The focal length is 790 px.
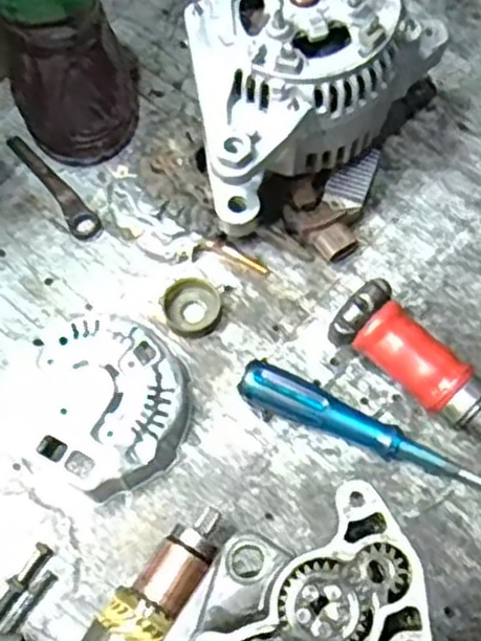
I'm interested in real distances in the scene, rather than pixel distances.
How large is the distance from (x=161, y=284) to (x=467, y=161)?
0.786ft

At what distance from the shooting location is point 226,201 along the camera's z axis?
1.650 ft

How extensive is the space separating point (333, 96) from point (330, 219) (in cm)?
10.0

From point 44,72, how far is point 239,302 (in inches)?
7.53

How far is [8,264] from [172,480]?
0.194m

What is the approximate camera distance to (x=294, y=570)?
0.306m

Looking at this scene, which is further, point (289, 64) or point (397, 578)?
point (289, 64)

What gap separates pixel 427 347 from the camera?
48.4 cm

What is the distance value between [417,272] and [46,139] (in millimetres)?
278

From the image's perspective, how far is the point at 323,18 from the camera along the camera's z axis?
0.458 metres

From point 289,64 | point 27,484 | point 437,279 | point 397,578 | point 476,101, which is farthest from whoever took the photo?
point 476,101

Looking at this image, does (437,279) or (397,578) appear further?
(437,279)

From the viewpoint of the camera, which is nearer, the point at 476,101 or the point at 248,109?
the point at 248,109

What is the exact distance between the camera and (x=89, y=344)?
49.6 cm

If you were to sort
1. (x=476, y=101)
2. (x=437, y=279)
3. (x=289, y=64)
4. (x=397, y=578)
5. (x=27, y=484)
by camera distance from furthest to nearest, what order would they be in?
(x=476, y=101)
(x=437, y=279)
(x=27, y=484)
(x=289, y=64)
(x=397, y=578)

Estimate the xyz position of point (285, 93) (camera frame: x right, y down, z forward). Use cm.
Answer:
(2.6, -12.9, 45.8)

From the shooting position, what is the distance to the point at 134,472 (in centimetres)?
46.9

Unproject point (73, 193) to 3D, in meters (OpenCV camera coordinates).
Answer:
(-0.117, -0.089, 0.562)

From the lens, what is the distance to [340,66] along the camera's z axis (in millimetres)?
455

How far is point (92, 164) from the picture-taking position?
1.917 ft

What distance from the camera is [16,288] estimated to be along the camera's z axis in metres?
0.546

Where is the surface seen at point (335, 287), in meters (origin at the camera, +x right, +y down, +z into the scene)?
(0.065, -0.022, 0.542)

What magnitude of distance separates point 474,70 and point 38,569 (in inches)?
18.62
